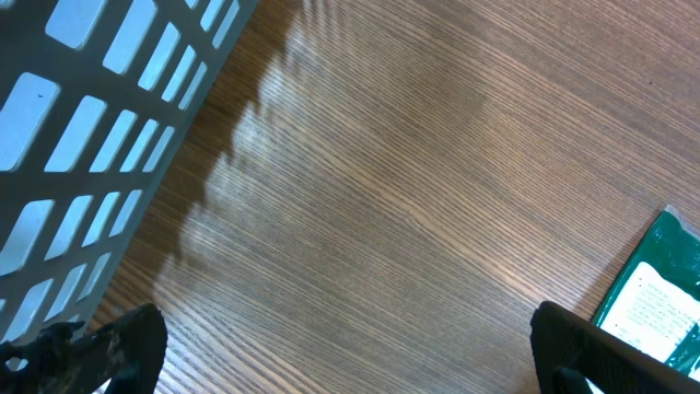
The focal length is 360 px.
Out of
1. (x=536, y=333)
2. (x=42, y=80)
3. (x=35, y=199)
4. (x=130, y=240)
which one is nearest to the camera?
(x=536, y=333)

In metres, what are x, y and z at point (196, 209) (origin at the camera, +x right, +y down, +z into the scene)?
(-0.105, 0.008, 0.239)

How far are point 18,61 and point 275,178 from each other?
0.147 meters

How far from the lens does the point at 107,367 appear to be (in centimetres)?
7.2

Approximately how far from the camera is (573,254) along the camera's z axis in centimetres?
24.3

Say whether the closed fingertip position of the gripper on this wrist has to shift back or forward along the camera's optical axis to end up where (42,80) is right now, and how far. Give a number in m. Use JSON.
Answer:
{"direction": "forward", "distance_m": 0.018}

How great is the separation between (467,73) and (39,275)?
0.265 m

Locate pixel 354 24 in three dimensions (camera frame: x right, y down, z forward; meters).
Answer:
(0.002, -0.118, 0.240)

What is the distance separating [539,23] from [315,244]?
0.216 m

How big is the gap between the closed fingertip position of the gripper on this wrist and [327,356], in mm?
163

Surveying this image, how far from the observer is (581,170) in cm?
24.3

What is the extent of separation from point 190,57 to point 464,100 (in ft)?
0.564

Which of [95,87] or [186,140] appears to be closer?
[95,87]

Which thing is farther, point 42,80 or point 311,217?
point 311,217

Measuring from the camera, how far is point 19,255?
14.1 centimetres

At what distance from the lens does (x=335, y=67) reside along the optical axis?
24.0 cm

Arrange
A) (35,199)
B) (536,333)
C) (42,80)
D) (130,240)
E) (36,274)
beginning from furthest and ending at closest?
(130,240) → (36,274) → (35,199) → (42,80) → (536,333)

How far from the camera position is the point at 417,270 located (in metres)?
0.241

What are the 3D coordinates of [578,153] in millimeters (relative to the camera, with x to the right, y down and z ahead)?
(156, -30, 243)

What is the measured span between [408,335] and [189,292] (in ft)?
0.495

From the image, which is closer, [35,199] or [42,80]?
[42,80]

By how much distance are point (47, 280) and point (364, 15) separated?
9.29 inches

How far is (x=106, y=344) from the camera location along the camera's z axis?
0.073 meters

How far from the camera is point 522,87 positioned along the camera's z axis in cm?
24.2

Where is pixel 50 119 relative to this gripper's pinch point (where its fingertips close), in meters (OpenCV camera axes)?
(-0.105, -0.061, 0.028)

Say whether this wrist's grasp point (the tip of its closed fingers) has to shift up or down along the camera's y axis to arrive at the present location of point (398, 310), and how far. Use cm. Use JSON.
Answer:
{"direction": "down", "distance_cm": 4.2}

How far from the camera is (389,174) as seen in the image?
24.1 cm
